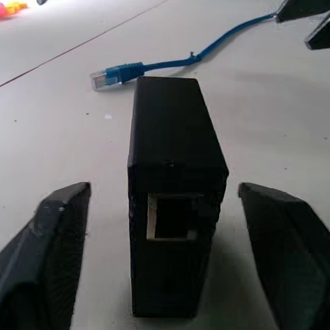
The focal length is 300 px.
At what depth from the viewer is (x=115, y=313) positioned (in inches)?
3.61

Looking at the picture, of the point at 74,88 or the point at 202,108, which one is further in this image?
the point at 74,88

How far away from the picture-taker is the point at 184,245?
0.080m

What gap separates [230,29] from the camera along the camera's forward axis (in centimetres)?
33.8

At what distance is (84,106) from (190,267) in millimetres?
151

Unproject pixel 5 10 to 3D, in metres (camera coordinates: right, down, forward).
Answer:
(-0.236, -0.231, 0.430)

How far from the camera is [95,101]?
0.210 metres

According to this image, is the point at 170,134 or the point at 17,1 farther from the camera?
the point at 17,1

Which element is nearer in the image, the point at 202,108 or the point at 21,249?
the point at 21,249

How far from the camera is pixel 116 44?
1.028 ft

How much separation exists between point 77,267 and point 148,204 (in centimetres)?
2.9

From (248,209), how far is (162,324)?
0.146 feet

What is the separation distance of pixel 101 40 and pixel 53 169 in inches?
8.78

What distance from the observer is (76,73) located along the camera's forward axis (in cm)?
25.2

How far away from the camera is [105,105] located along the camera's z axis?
20.4cm

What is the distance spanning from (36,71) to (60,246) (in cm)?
23.0

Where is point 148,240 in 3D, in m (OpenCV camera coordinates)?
(-0.004, 0.020, 0.078)

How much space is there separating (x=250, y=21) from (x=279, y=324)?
0.339m

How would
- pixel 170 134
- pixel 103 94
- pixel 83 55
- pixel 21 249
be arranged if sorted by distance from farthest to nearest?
pixel 83 55
pixel 103 94
pixel 170 134
pixel 21 249

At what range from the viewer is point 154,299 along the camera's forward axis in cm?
8.9

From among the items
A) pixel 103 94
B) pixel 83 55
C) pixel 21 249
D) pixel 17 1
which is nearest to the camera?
pixel 21 249

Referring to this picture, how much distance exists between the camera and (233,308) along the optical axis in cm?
9.4

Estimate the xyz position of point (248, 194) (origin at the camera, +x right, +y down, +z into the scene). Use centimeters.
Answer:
(2.7, 1.0, 10.1)
